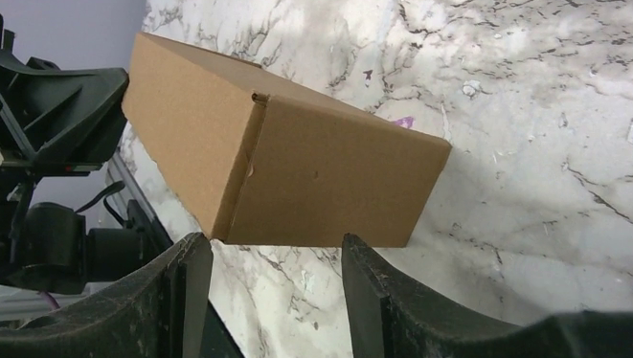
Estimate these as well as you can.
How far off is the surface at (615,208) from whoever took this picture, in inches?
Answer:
~5.2 in
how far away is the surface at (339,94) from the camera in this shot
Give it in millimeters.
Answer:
~238 mm
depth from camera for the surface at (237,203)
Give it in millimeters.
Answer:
~133 mm
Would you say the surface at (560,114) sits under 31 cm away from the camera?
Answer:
Yes
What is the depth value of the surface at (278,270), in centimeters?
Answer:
~27.0 cm
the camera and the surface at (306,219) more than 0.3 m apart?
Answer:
No
